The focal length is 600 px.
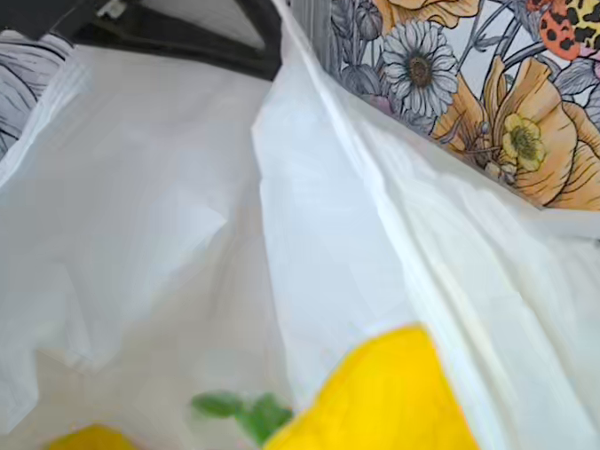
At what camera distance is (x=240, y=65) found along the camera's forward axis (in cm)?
22.5

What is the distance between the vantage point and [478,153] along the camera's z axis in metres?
0.70

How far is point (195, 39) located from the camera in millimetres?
215

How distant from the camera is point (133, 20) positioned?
8.03 inches

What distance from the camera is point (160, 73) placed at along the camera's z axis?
237 millimetres

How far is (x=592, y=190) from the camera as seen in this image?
586mm

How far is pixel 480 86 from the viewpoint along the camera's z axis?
65.9cm

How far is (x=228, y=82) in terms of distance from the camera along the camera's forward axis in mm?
238

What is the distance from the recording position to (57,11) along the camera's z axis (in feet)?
0.54
